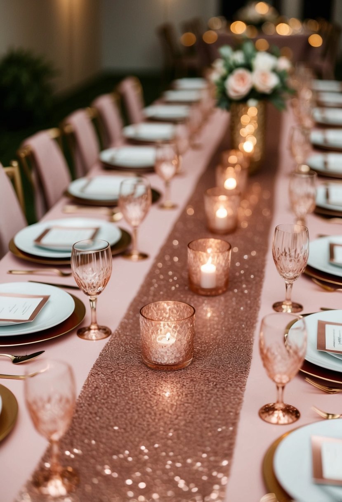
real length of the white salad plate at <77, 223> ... 25 cm
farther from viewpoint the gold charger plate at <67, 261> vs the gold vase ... the gold vase
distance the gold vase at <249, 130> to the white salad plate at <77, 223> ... 79 cm
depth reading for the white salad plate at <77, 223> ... 233 cm
